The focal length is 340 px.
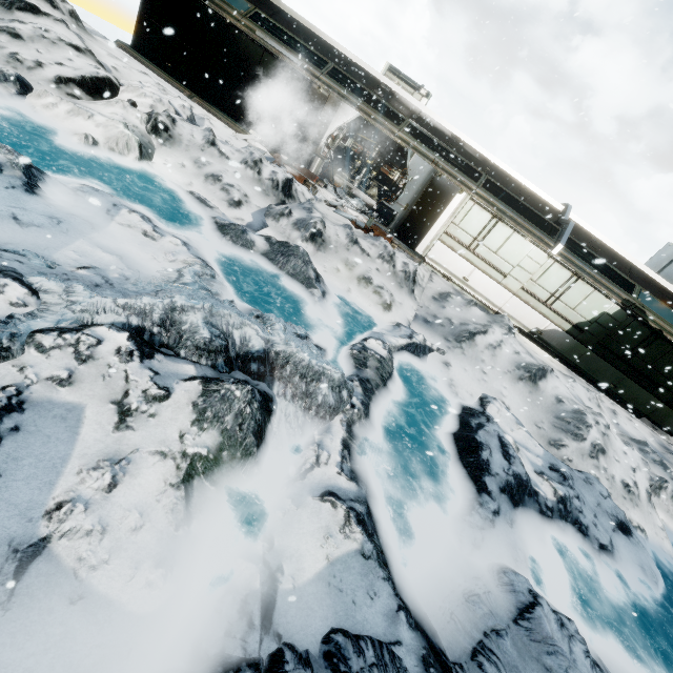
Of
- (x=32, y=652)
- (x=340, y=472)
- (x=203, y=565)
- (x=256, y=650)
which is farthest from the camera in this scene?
(x=340, y=472)

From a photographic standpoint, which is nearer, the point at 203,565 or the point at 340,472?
the point at 203,565

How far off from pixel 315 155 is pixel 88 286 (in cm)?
1147

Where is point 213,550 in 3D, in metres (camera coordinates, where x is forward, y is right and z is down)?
(3.09, -1.12, 1.96)

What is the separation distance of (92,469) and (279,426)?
206 centimetres

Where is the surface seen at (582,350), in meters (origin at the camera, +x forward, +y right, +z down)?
(13.12, 9.58, 0.55)

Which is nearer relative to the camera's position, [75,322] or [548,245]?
[75,322]

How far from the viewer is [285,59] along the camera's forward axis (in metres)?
12.4

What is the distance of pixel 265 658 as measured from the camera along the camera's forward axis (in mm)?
2494

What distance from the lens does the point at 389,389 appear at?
6527 mm

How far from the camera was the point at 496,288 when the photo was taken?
1311cm

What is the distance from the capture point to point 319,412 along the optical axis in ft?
15.7

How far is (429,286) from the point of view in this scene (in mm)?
12211

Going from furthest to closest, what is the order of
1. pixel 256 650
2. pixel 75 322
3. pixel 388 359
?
pixel 388 359, pixel 75 322, pixel 256 650

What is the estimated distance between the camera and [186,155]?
9.11 metres

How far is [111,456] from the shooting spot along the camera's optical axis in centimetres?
284

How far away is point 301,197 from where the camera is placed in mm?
11289

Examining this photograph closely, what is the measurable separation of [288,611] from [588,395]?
12.7m

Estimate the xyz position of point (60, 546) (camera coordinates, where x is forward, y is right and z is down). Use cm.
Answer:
(235, -193, 146)

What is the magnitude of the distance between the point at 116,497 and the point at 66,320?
189cm

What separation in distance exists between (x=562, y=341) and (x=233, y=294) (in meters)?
12.8

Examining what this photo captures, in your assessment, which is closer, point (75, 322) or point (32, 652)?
point (32, 652)

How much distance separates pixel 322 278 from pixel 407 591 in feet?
22.4
